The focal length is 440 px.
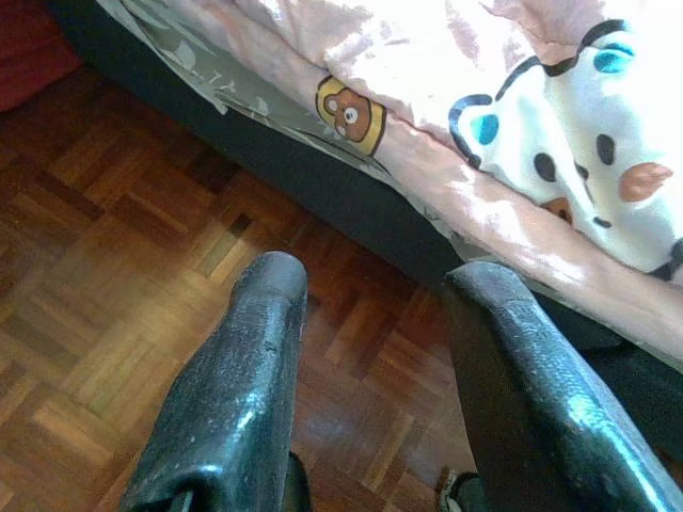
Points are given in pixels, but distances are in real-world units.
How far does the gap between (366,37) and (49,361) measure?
0.664 m

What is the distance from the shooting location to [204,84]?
21.06 inches

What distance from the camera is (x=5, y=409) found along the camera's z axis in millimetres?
637

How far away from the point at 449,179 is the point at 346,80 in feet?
0.387

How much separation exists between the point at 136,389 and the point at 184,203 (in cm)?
32.9

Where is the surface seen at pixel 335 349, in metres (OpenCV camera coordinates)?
(-0.011, 0.159, 0.728)

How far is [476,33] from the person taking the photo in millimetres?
346

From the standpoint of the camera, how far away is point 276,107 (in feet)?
1.632

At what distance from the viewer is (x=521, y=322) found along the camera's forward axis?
6.9cm

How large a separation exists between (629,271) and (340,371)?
0.503m

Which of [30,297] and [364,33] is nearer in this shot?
[364,33]

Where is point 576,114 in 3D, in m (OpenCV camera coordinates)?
(0.169, -0.102, 0.306)

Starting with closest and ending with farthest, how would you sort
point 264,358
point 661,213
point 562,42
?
point 264,358, point 661,213, point 562,42

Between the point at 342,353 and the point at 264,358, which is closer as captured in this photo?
the point at 264,358

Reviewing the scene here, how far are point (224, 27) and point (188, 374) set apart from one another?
1.380 ft

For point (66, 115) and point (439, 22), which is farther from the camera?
point (66, 115)

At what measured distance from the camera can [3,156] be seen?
0.796m

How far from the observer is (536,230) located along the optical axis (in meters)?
0.318

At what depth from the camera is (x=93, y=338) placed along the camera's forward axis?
68.0 centimetres

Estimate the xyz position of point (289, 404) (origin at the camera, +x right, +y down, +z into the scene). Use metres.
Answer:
(-0.009, 0.026, 0.074)

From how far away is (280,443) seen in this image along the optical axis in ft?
0.215

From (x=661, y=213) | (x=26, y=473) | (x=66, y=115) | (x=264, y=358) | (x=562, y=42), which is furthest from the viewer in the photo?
(x=66, y=115)

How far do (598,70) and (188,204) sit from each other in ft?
2.204
